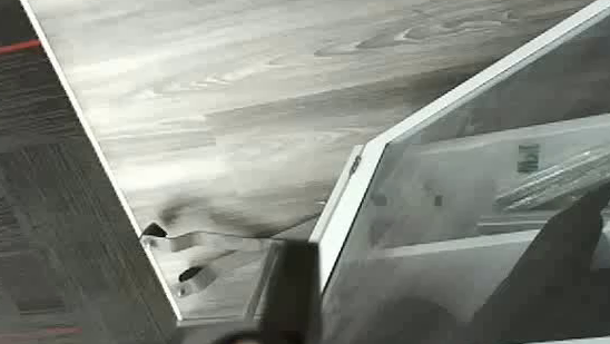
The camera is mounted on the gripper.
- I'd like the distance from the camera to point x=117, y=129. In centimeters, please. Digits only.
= 180.8
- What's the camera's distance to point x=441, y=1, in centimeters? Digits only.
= 146.5
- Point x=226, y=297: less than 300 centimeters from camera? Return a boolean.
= True
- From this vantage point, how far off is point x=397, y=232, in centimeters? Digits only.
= 133.1
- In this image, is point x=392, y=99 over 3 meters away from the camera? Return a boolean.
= False
